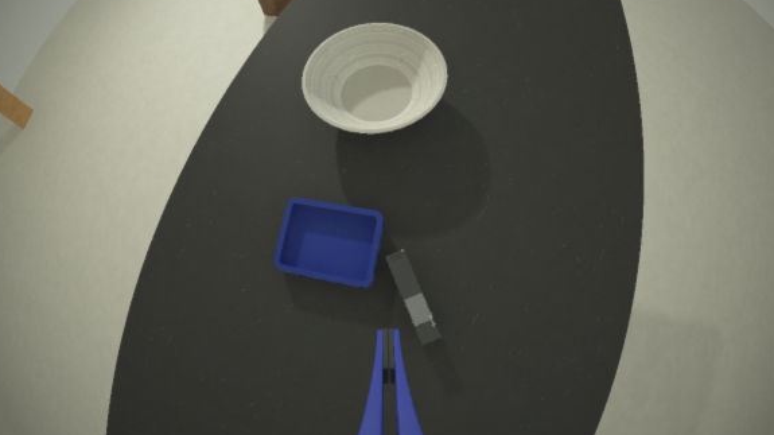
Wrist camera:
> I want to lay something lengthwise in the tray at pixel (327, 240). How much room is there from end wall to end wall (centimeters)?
~8.8 cm.
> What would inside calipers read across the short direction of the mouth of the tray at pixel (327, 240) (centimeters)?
~6.3 cm.
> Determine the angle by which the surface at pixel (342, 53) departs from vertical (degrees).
~41 degrees.
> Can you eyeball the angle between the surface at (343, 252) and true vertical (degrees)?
~90 degrees.
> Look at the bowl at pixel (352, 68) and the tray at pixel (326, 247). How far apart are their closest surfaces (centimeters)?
~7.3 cm.
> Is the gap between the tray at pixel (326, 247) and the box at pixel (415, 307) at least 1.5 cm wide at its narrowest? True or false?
False.
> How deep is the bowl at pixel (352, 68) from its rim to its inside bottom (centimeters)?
~4.0 cm.
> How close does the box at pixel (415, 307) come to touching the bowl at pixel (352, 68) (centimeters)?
~11.3 cm.
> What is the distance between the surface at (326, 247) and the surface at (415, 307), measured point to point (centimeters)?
~10.7 cm.
